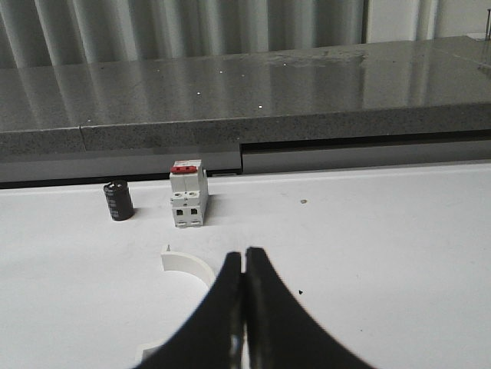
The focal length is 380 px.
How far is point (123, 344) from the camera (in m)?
0.323
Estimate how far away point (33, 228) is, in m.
0.510
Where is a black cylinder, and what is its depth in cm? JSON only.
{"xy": [116, 191], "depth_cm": 48.3}
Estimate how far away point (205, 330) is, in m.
0.072
